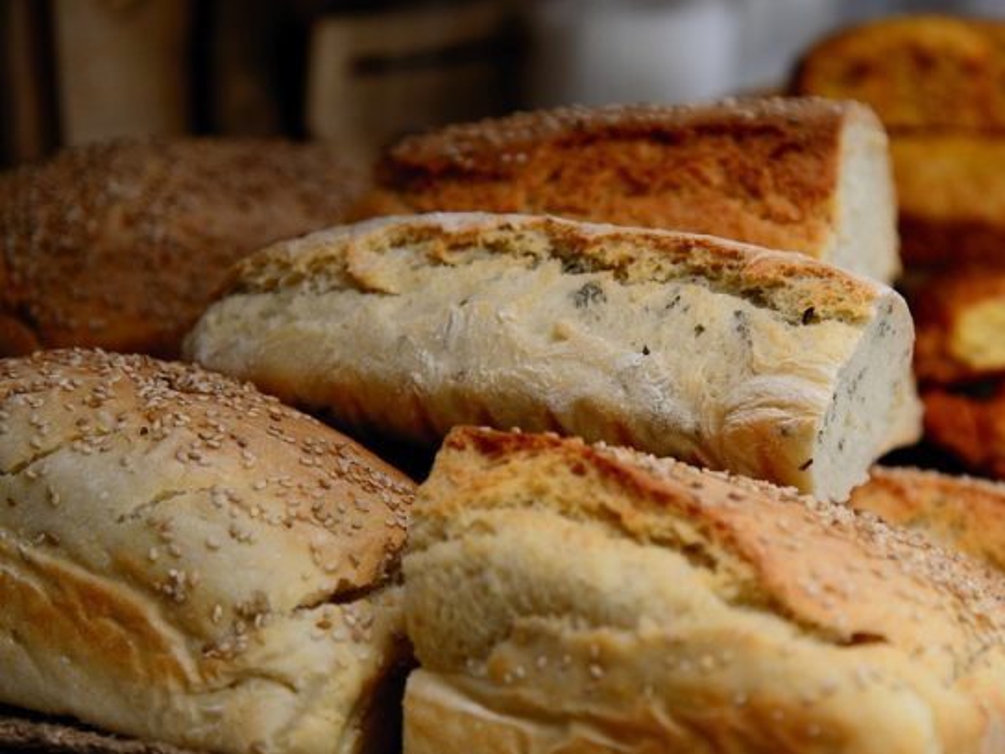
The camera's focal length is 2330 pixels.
What is the true 3D distance from the bread piece with dark crust at <717, 668> to the crusty bread roll at <577, 342>, in meters? Answer in JSON.

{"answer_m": 0.146}

